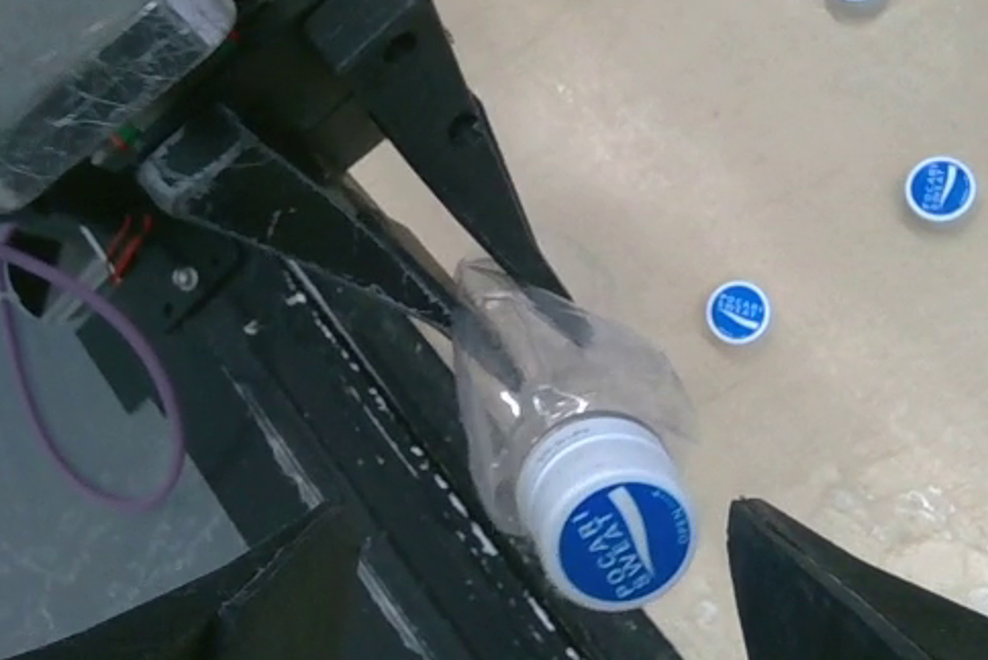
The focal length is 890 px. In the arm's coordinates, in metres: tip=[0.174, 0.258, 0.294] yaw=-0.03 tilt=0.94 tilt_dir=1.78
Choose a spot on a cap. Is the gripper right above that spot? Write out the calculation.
Cap: pixel (611, 538)
Where the gripper would land: (566, 516)
Offset right in the image: about 0.007 m
Offset up in the image: about -0.005 m
Image right, in the arm's axes = (cos(yaw), sin(yaw)) = (cos(-0.03), sin(-0.03)) = (1.000, -0.030)
Image up, in the arm's axes = (-sin(yaw), cos(yaw)) = (0.030, 1.000)
Move = offset right * image right + offset up * image up = 0.007 * (1.000, -0.030) + (-0.005) * (0.030, 1.000) = (0.007, -0.005) m
Goal = tip + move = (0.174, 0.258) + (0.007, -0.005) = (0.181, 0.253) m
Length of the move = sqrt(0.007^2 + (-0.005)^2) = 0.009 m
Lined up (within 0.02 m)? 0.009 < 0.02, so yes
